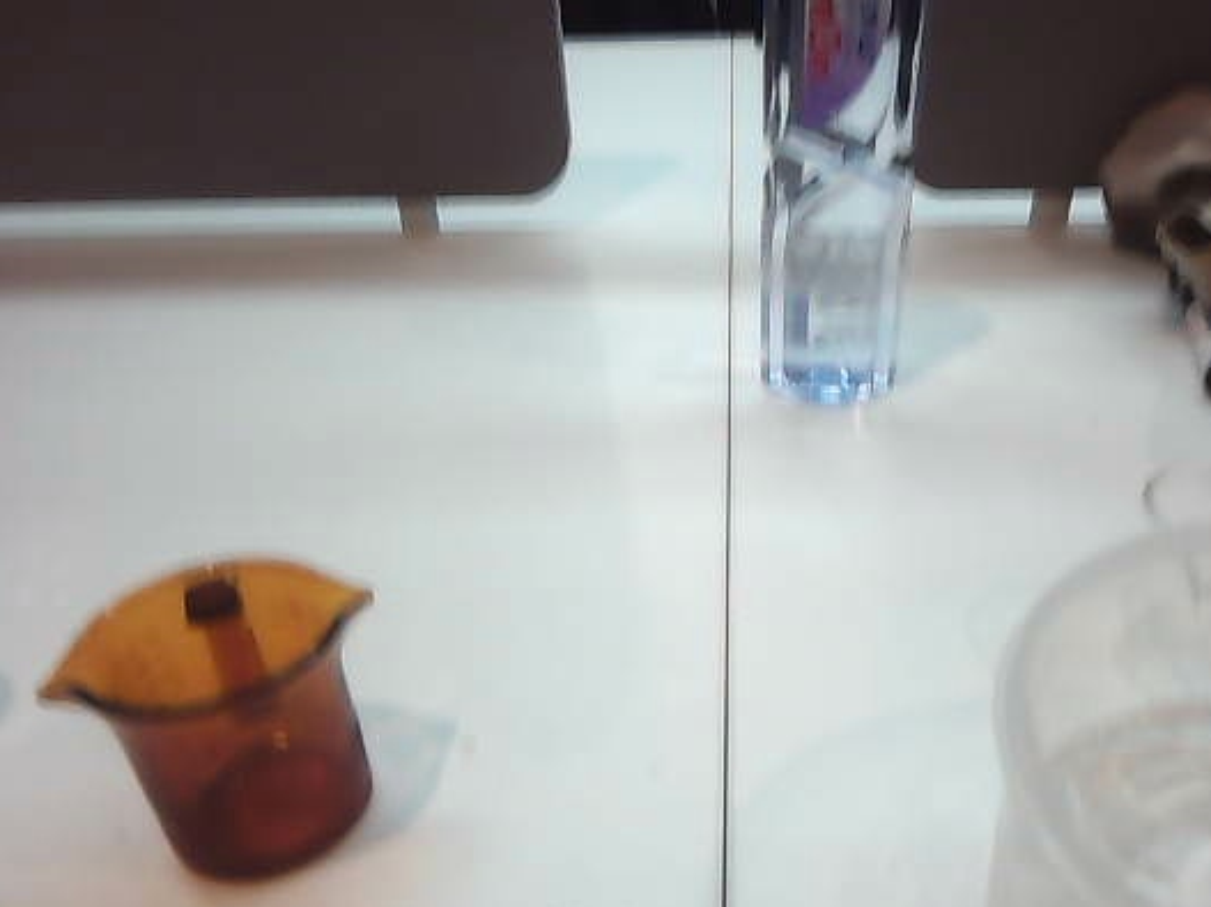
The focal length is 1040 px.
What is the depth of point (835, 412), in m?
0.459
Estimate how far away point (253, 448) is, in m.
0.440
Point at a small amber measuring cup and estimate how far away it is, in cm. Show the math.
Pixel: (212, 667)
Edges: (153, 583), (355, 818)
Span in pixels = sqrt((355 - 153)**2 + (818 - 583)**2) = 310 px
Real span ~ 7.5 cm
Distance = focal length * real span / span in pixels = 1040 * 7.5 / 310 = 25.2 cm
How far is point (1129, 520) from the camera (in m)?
0.382
